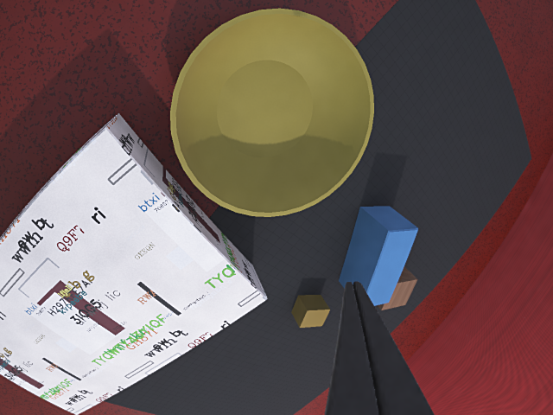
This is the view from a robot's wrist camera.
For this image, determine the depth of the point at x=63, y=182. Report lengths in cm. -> 13.7 centimetres
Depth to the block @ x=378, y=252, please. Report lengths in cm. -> 23.8 centimetres
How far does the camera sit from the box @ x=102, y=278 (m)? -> 0.167 metres
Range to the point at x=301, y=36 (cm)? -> 16.6 centimetres
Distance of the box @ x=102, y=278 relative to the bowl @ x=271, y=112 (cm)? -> 15.0 centimetres
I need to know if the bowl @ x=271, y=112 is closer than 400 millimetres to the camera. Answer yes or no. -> yes
